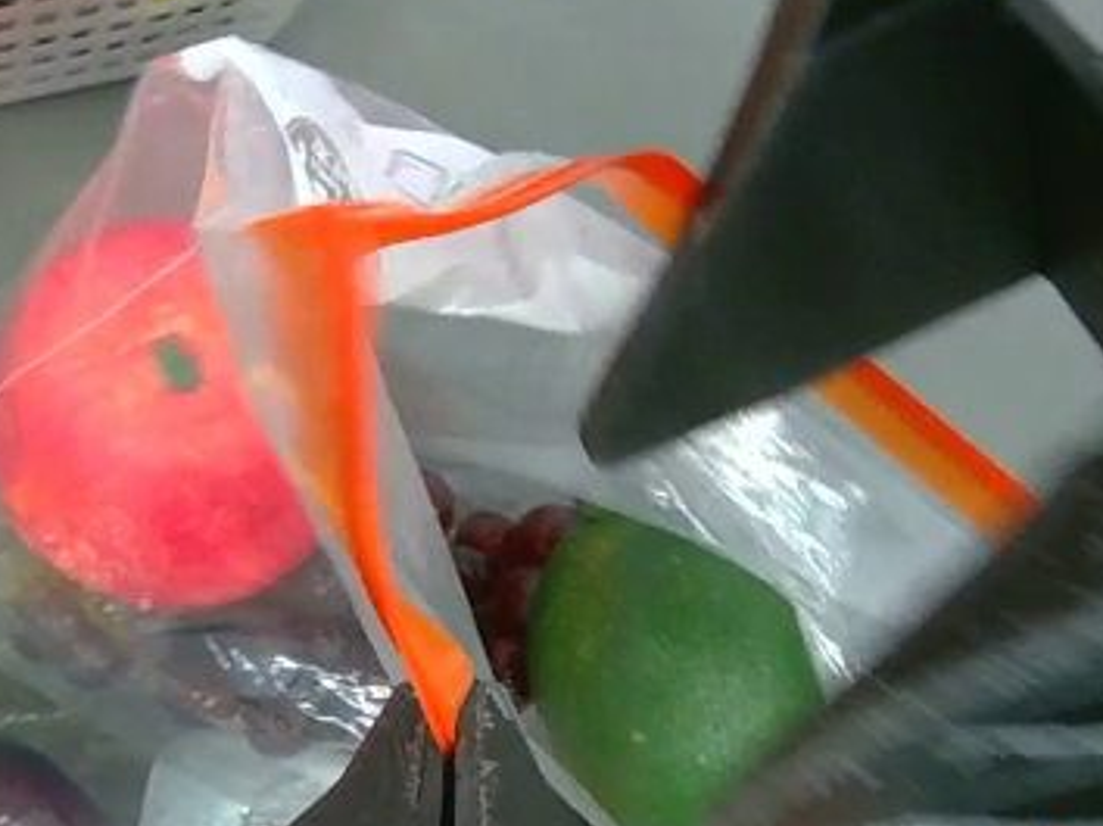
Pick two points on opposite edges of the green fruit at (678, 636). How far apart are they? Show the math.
True size ≈ 6.0 cm
Edges: (566, 761), (740, 569)
Apparent size = √((740 − 566)² + (761 − 569)²) = 259 px
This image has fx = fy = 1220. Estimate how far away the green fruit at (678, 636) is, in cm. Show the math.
Depth = focal length × true size ÷ apparent size = 1220 × 6.0 ÷ 259 = 28.3 cm
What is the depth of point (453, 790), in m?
0.110
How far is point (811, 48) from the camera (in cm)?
16.4
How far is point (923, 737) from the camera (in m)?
0.138
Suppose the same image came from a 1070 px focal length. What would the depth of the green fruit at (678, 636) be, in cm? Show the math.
Depth = focal length × true size ÷ apparent size = 1070 × 6.0 ÷ 259 = 24.8 cm
